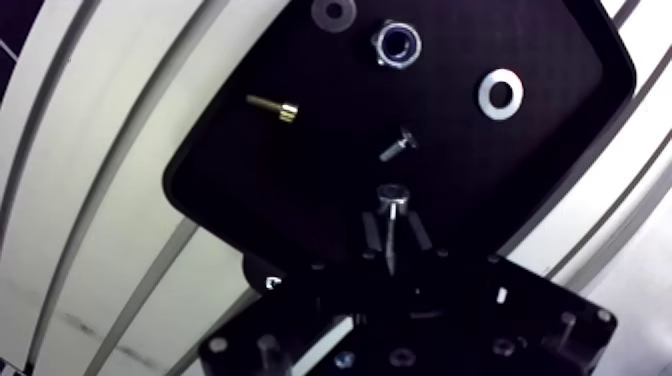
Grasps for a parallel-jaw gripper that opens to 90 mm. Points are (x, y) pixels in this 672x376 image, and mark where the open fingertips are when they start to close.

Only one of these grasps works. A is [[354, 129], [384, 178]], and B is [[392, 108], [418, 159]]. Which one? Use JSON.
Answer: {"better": "B", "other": "slips"}

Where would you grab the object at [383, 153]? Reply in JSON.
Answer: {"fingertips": [[379, 110], [407, 169]]}

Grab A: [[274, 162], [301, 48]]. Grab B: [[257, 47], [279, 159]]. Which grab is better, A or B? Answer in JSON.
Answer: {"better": "A", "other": "blocked"}

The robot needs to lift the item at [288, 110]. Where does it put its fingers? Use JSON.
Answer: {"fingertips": [[266, 138], [277, 71]]}

